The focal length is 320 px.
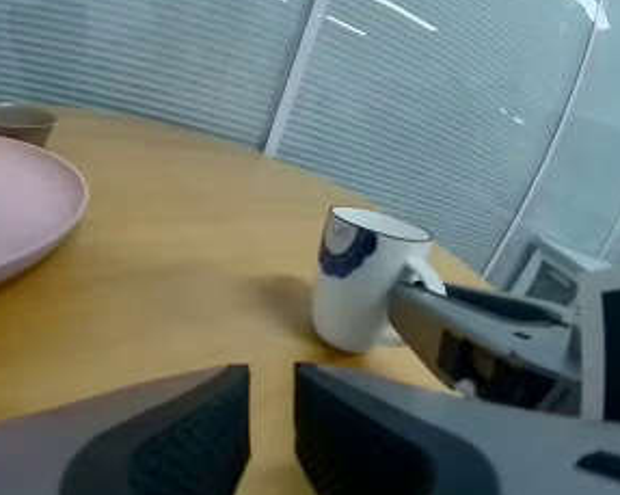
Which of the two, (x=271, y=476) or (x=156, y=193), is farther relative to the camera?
(x=156, y=193)

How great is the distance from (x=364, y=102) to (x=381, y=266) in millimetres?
728

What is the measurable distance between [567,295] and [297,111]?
4.482 feet

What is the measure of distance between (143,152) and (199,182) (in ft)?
0.377

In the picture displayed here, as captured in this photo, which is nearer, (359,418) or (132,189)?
(359,418)

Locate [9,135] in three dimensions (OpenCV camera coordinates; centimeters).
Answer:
(-29.7, -10.7, 23.1)

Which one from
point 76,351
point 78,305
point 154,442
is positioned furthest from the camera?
point 78,305

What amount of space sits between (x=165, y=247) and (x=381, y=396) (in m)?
0.224

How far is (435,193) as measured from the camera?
3.367ft

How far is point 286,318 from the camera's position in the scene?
241 mm

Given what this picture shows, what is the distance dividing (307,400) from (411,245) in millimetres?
131

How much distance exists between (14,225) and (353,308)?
0.831ft

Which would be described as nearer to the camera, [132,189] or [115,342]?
[115,342]

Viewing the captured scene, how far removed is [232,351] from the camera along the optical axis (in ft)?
0.630

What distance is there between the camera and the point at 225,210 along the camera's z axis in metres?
0.368

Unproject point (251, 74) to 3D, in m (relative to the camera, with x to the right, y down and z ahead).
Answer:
(-0.133, -0.414, 0.701)

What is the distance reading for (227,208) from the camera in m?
0.373

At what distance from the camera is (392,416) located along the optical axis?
73 millimetres

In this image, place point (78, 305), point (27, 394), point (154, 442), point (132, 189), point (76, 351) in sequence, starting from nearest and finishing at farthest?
point (154, 442)
point (27, 394)
point (76, 351)
point (78, 305)
point (132, 189)

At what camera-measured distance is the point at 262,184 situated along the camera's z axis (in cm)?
50.1

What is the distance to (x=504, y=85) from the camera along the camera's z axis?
2.964 ft

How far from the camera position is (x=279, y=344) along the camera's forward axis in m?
0.213

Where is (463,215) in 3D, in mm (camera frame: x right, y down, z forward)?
(544, -107, 1111)
